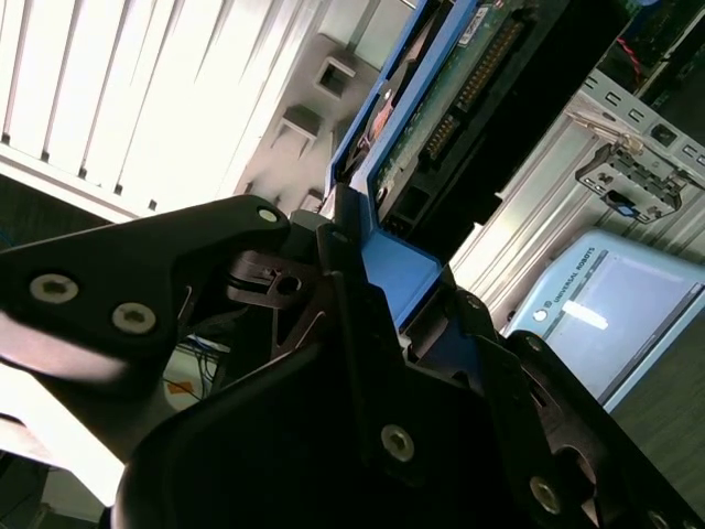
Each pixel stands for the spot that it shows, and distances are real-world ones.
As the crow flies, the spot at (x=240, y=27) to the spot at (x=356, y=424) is 43.8 cm.
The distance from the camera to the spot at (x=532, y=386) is 11.1 cm.
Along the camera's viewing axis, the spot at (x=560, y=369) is 11.3 cm out.
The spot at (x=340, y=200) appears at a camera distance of 14.7 cm.
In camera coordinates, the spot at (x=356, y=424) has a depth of 6.7 cm.
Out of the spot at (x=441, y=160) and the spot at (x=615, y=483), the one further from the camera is the spot at (x=441, y=160).
